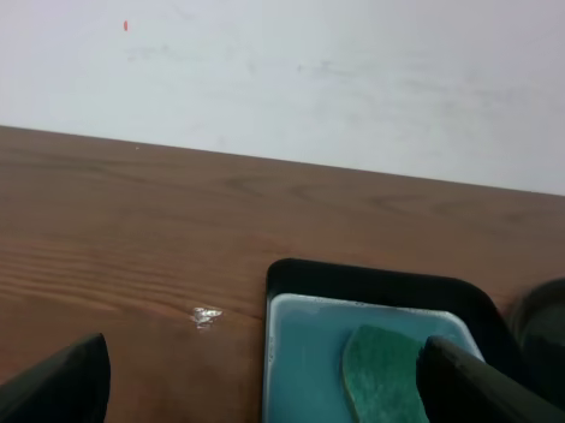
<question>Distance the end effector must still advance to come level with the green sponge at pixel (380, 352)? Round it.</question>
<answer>13 centimeters</answer>
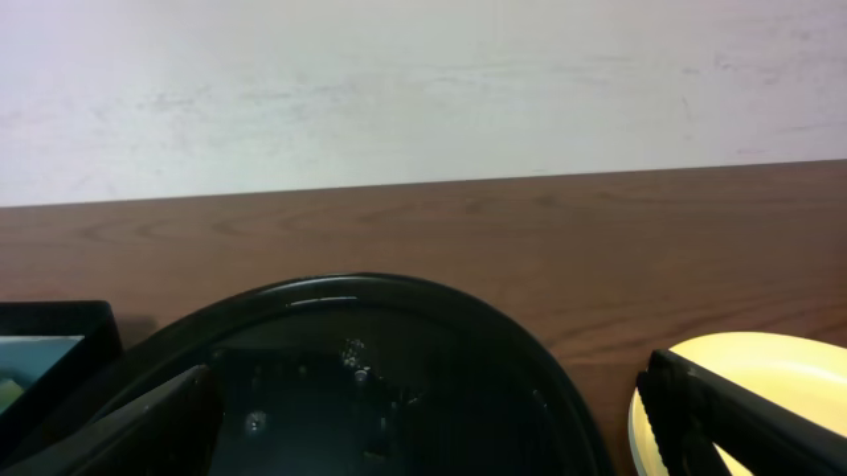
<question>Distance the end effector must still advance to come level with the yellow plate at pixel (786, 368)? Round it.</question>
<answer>14 centimeters</answer>
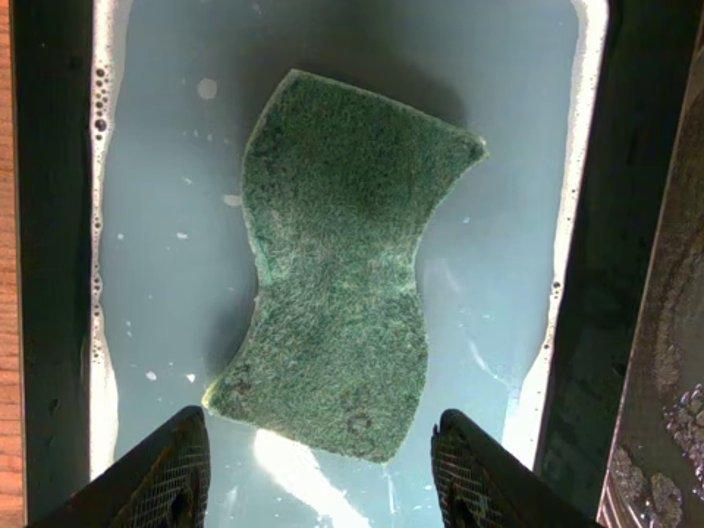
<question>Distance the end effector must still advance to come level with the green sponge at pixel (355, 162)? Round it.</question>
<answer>7 centimeters</answer>
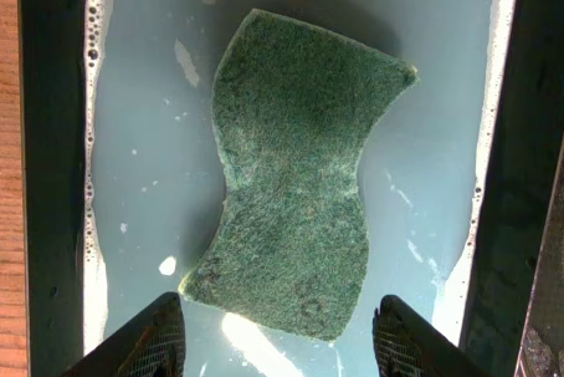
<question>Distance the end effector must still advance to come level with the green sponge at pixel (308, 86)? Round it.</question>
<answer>7 centimeters</answer>
